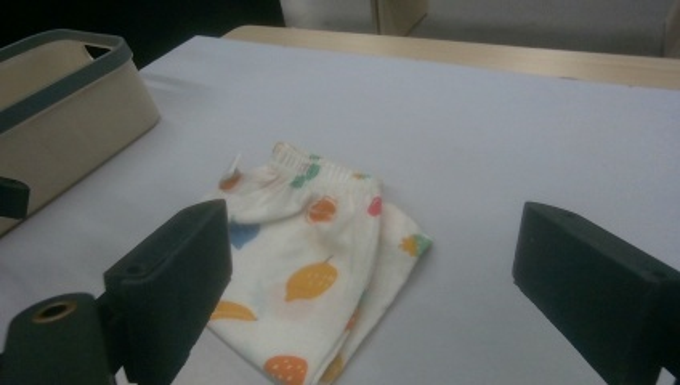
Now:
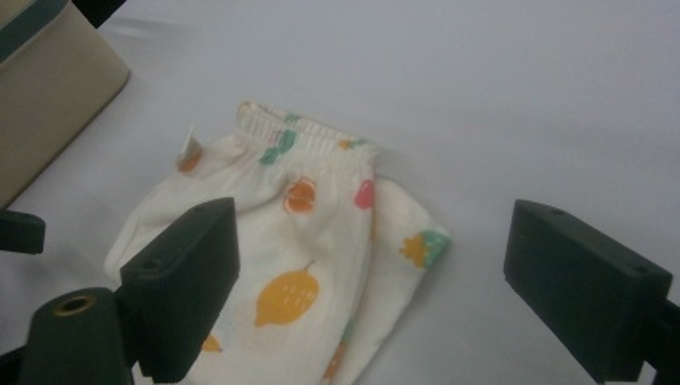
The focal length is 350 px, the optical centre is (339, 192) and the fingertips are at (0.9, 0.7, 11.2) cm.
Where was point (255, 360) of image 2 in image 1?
[287, 323]
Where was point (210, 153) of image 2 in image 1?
[248, 177]
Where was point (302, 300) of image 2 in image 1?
[324, 282]
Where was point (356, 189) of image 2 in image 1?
[369, 203]
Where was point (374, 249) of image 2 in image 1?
[380, 245]
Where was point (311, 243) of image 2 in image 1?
[331, 242]
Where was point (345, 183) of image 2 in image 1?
[360, 200]
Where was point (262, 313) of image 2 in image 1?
[291, 292]
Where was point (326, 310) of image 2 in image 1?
[344, 288]
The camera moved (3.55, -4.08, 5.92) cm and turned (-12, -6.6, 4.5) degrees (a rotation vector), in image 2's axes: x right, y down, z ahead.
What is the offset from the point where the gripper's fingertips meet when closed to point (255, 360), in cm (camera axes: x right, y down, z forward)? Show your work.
Same point in image 1: (287, 323)
Lens distortion: small
With the camera's turn undone = (287, 323) rotated by (12, 6.6, -4.5) degrees = (336, 246)
Parallax in y = 246 − 360 = -114 px
Pixels from centre = 246 − 192 = 54 px
Depth = (focal length × move down − pixels from centre × move ahead) ÷ parallax = (350 × (-4.08) − 54 × 5.92) ÷ (-114) = (-1428 − 319.68) ÷ (-114) = -1747.68 ÷ (-114) = 15.3 cm
Right of the camera = (x − centre x) × depth ÷ focal length = (255 − 339) × 15.3 ÷ 350 = -3.7 cm
Down from the camera = (y − centre y) × depth ÷ focal length = (360 − 192) × 15.3 ÷ 350 = 7.3 cm
From the fingertips = (right, down, depth) − fingertips = (-3.7, 7.3, 15.3) − (0.9, 0.7, 11.2) = (-4.6, 6.6, 4.1) cm
Between the fingers? no
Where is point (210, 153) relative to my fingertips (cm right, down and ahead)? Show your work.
Same point in image 1: (248, 177)
Lens distortion: small
With the camera's turn undone = (248, 177) rotated by (12, 6.6, -4.5) degrees = (284, 109)
Parallax in x = 284 − 210 = 74 px
Pixels from centre = 284 − 339 = -55 px
Depth = (focal length × move right − pixels from centre × move ahead) ÷ parallax = (350 × 3.55 − (-55) × 5.92) ÷ 74 = (1242.5 − (-325.6)) ÷ 74 = 1568.1 ÷ 74 = 21.2 cm
Right of the camera = (x − centre x) × depth ÷ focal length = (210 − 339) × 21.2 ÷ 350 = -7.8 cm
Down from the camera = (y − centre y) × depth ÷ focal length = (153 − 192) × 21.2 ÷ 350 = -2.4 cm
From the fingertips = (right, down, depth) − fingertips = (-7.8, -2.4, 21.2) − (0.9, 0.7, 11.2) = (-8.7, -3.1, 10.0) cm
Between the fingers? no
